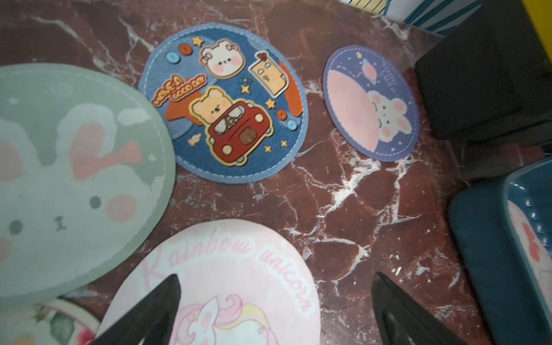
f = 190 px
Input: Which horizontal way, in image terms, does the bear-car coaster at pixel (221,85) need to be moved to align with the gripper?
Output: Right.
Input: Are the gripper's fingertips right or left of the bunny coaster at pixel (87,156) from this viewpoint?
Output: Right.
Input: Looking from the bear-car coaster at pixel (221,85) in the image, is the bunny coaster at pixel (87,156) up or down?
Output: Down.
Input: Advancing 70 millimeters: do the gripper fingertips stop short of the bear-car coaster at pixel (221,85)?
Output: Yes.
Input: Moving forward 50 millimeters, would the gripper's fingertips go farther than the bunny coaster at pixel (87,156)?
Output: No.
